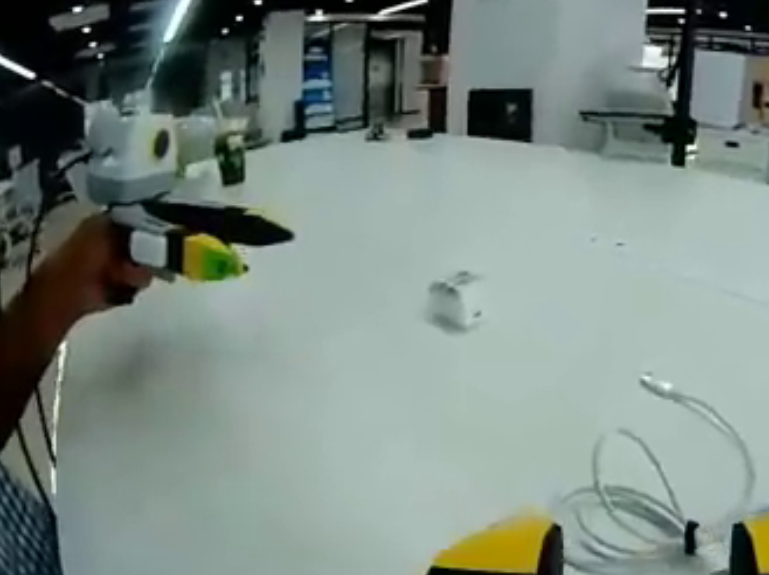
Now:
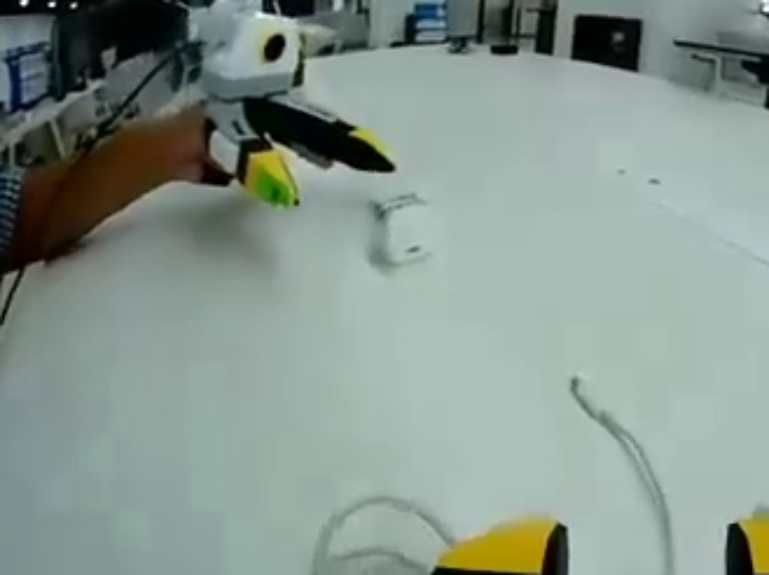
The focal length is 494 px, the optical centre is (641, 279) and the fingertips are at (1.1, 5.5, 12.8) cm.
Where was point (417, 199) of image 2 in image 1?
[471, 276]
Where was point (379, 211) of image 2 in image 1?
[447, 287]
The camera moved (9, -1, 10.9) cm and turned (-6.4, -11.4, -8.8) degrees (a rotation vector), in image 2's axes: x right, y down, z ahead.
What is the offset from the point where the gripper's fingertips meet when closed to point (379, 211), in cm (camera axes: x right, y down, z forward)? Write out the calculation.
Match in image 1: (447, 287)
Lens distortion: too large to triangulate
Depth ≈ 27.3 cm
Right of the camera ≈ -16.2 cm
Down from the camera ≈ -4.2 cm
From the fingertips = (right, down, depth) - fingertips = (-16.2, -4.2, 27.3) - (1.1, 5.5, 12.8) = (-17.3, -9.7, 14.5) cm
If I closed now, would that point be between the fingertips? no
